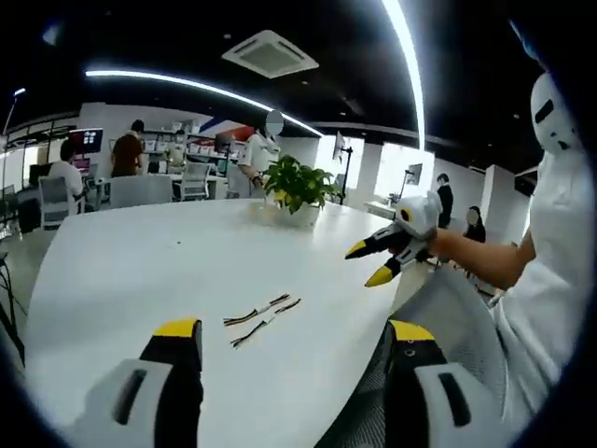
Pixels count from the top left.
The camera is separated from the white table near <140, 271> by 0.357 metres.
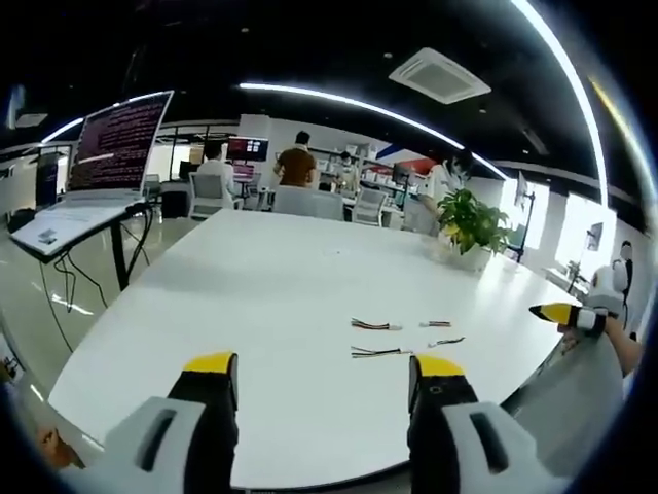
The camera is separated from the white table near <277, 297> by 0.389 metres.
